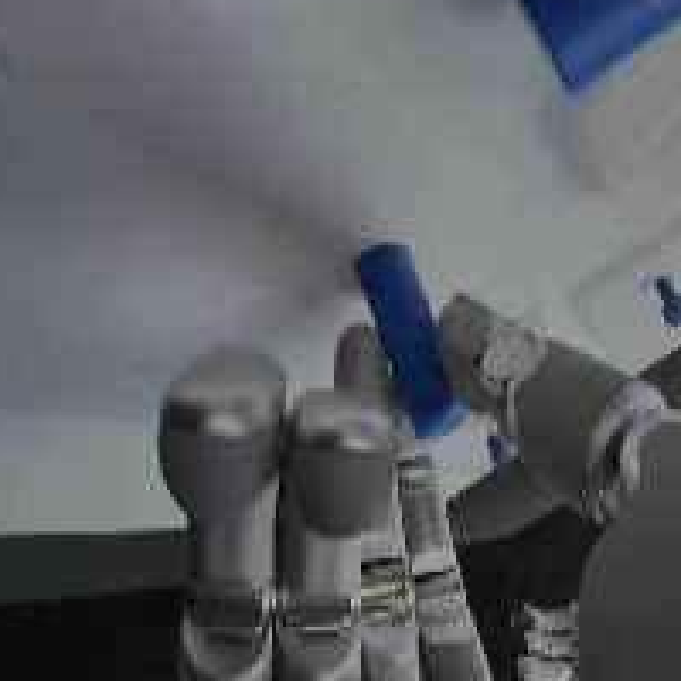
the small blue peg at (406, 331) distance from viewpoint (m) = 0.12
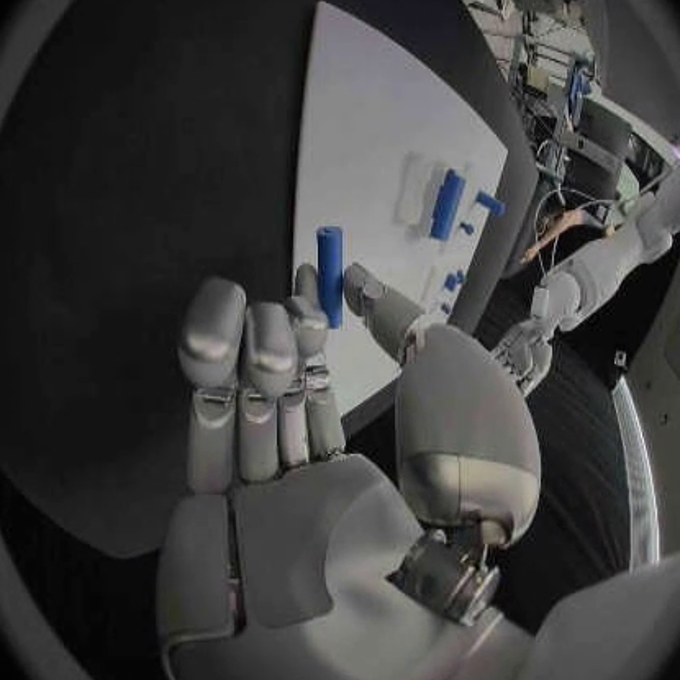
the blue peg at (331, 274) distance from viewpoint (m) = 0.13
